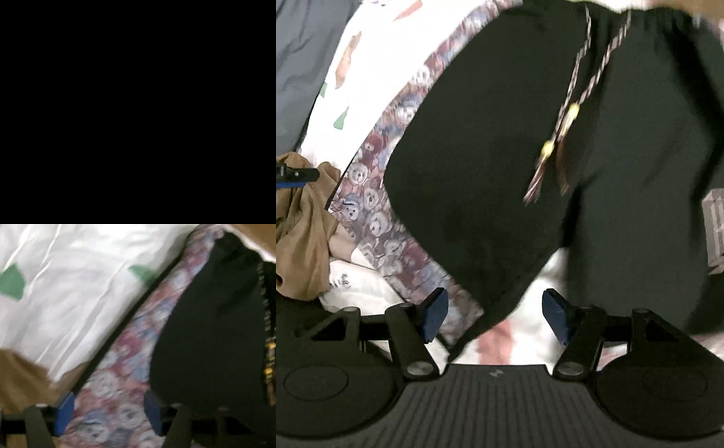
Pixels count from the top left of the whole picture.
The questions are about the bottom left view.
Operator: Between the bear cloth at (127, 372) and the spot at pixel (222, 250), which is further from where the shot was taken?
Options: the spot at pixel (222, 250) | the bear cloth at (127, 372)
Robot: the spot at pixel (222, 250)
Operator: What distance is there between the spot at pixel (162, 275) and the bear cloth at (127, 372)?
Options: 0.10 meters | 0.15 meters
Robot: 0.15 meters
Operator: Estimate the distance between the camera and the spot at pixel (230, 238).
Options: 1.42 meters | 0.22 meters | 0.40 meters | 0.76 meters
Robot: 0.40 meters
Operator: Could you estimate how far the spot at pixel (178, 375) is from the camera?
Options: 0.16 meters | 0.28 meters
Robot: 0.28 meters
